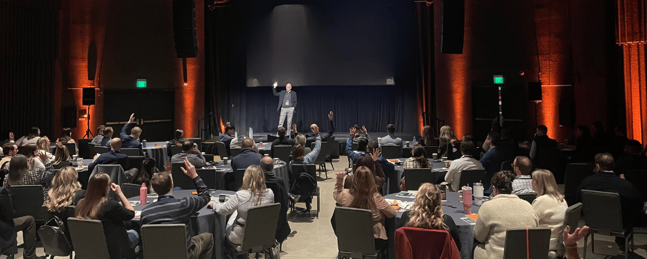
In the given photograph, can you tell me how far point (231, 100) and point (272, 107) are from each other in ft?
4.62

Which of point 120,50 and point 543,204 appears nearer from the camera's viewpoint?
point 543,204

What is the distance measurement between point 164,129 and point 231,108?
2419mm

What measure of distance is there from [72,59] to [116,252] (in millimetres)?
11283

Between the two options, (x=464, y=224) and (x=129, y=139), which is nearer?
(x=464, y=224)

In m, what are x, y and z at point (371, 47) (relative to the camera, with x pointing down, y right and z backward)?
(-2.65, 1.56, -16.69)

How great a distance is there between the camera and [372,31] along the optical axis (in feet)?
54.8

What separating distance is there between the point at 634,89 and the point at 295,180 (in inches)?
304

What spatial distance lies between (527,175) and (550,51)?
8970mm

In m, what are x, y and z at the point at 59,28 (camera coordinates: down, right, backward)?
(-2.67, -7.00, -13.64)

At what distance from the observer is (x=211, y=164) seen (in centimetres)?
841

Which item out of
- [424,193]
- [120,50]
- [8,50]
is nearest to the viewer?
[424,193]

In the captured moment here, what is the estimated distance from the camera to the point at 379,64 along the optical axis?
1669 centimetres

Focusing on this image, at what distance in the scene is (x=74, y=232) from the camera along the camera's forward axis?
4242 millimetres

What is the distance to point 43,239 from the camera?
466 centimetres

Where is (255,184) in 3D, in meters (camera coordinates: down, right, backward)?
(0.52, -0.64, -4.84)

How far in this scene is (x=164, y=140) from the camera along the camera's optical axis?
1577 cm

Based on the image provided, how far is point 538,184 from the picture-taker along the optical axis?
14.2 feet

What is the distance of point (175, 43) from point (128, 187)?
8.43 metres

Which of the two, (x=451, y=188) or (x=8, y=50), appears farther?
(x=8, y=50)

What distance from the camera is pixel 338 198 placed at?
4832 mm

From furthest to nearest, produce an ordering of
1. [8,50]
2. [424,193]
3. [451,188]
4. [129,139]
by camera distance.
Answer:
1. [8,50]
2. [129,139]
3. [451,188]
4. [424,193]

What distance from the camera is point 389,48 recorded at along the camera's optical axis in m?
16.7
